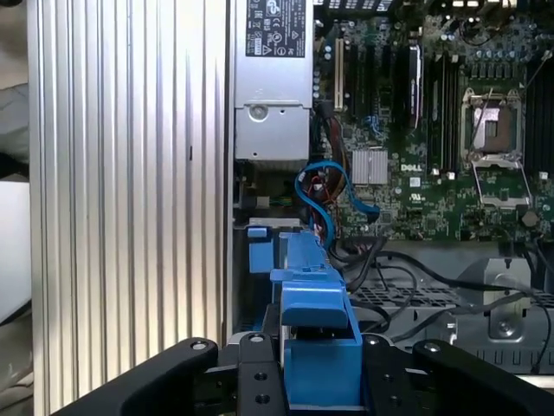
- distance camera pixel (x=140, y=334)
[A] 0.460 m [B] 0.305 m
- A
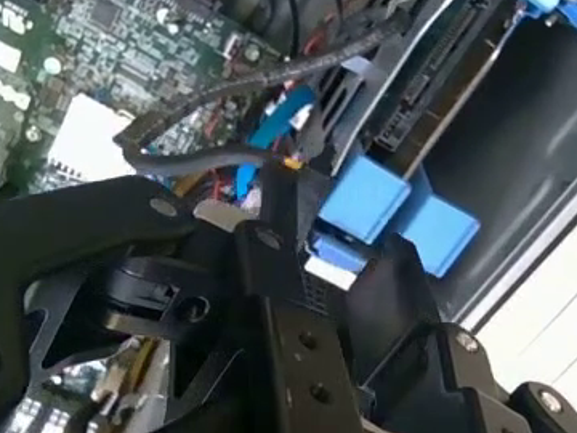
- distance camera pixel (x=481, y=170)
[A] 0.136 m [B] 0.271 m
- B
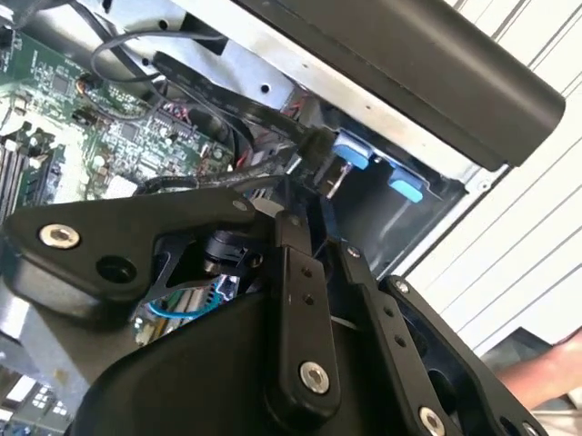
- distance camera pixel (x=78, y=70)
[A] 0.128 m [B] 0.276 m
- B
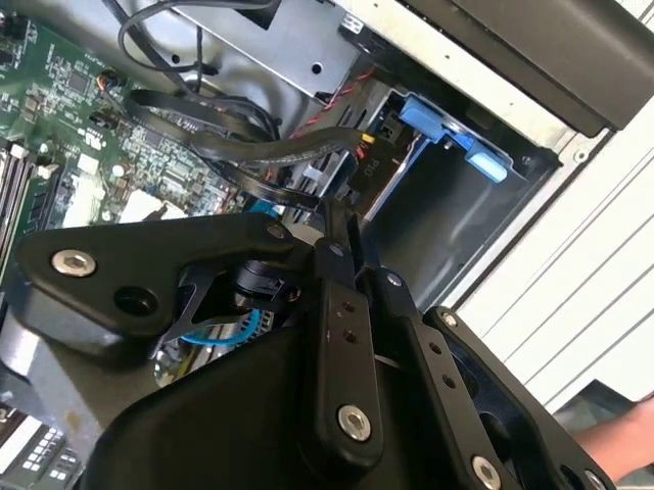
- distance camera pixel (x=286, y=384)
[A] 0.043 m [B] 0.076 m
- B
